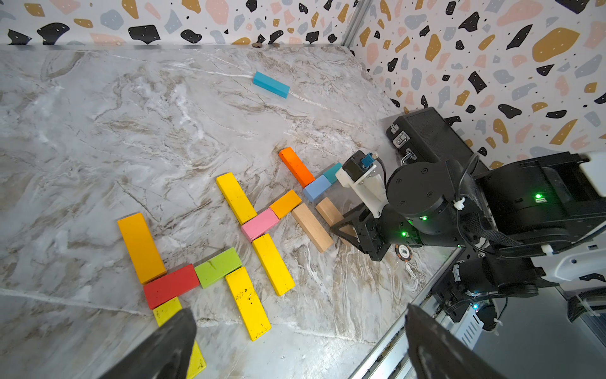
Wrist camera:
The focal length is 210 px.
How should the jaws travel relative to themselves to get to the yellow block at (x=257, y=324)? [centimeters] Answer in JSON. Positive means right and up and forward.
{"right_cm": -5.8, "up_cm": -19.0, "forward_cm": 12.5}
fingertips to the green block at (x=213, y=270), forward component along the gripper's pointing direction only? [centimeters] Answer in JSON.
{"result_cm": 16.5}
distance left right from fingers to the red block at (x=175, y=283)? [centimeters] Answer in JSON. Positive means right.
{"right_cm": -16.4}
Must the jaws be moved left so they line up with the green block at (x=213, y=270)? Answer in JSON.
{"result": true}
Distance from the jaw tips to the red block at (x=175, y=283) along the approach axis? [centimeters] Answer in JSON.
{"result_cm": 14.0}
